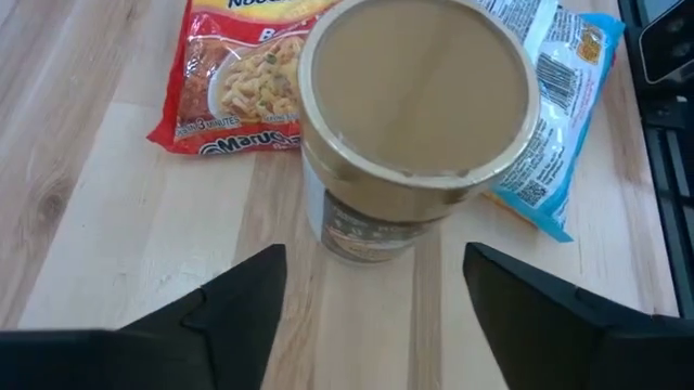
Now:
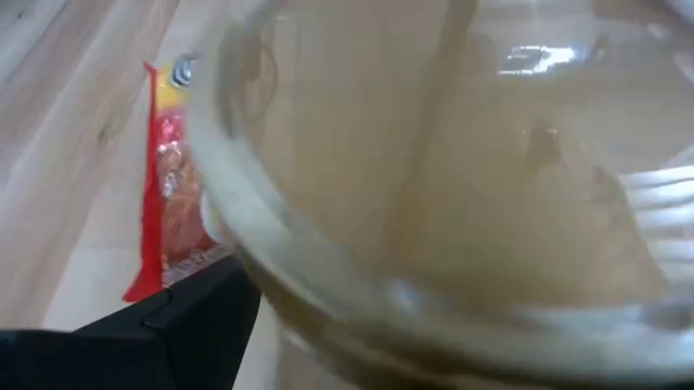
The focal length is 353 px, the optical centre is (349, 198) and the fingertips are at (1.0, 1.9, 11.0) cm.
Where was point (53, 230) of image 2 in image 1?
[95, 86]
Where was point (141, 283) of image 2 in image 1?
[162, 130]
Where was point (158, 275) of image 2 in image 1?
[173, 128]
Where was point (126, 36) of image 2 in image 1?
out of view
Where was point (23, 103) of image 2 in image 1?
out of view
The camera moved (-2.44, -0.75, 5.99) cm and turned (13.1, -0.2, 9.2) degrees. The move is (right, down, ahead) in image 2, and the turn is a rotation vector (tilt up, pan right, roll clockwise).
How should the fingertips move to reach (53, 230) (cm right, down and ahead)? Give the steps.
Match in image 1: (95, 86)
Lens distortion: small
Without the rotation = (95, 86) rotated by (-13.1, 0.2, -9.2) degrees = (97, 210)
Disparity in x = 97 - 53 = 44 px
Pixels from centre = 97 - 349 = -252 px
Depth = (focal length * move right - pixels from centre * move ahead) / disparity = (353 * (-2.44) - (-252) * 5.99) / 44 = (-861.32 - (-1509.48)) / 44 = 648.16 / 44 = 14.7 cm
Right of the camera ≈ -12.5 cm
Down from the camera ≈ 1.3 cm
From the fingertips = (right, down, depth) - fingertips = (-12.5, 1.3, 14.7) - (1.0, 1.9, 11.0) = (-13.5, -0.6, 3.7) cm
Would the fingertips close on that exact spot? no
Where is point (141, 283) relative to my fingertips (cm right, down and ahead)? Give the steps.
Match in image 1: (162, 130)
Lens distortion: small
Without the rotation = (162, 130) rotated by (-13.1, 0.2, -9.2) degrees = (163, 241)
Disparity in y = 241 - 283 = -42 px
Pixels from centre = 241 - 198 = 43 px
Depth = (focal length * move down - pixels from centre * move ahead) / disparity = (353 * (-0.75) - 43 * 5.99) / (-42) = (-264.75 - 257.57) / (-42) = -522.32 / (-42) = 12.4 cm
Right of the camera = (x - centre x) * depth / focal length = (141 - 349) * 12.4 / 353 = -7.3 cm
Down from the camera = (y - centre y) * depth / focal length = (283 - 198) * 12.4 / 353 = 3.0 cm
From the fingertips = (right, down, depth) - fingertips = (-7.3, 3.0, 12.4) - (1.0, 1.9, 11.0) = (-8.3, 1.1, 1.4) cm
Would the fingertips close on that exact spot? no
